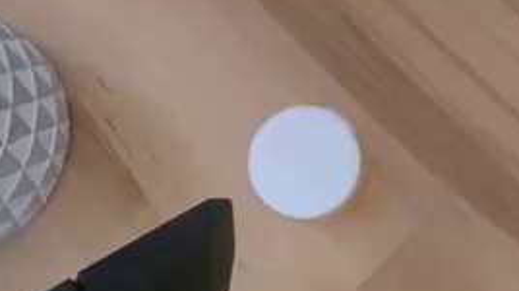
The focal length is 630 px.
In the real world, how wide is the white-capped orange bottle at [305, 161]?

roughly 4.5 centimetres

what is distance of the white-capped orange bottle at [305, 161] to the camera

roughly 24.8 centimetres

